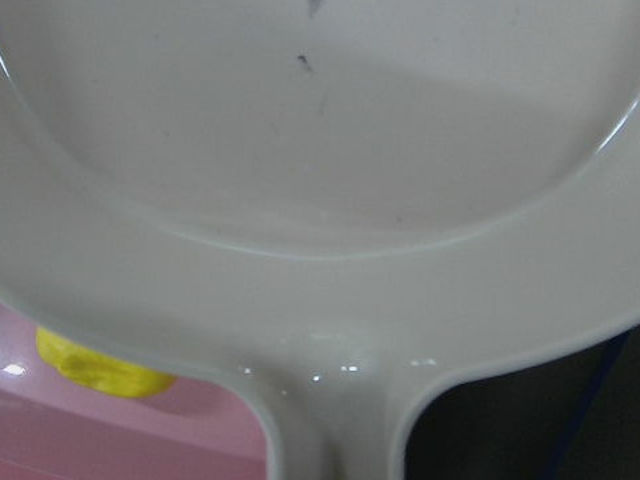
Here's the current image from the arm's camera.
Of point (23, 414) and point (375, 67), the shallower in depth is point (375, 67).
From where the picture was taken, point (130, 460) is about 18 inches away.
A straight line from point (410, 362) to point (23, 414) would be 15 inches long.
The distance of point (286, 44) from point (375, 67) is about 1 inch.
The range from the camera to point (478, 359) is 6 inches.
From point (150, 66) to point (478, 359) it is 5 inches.
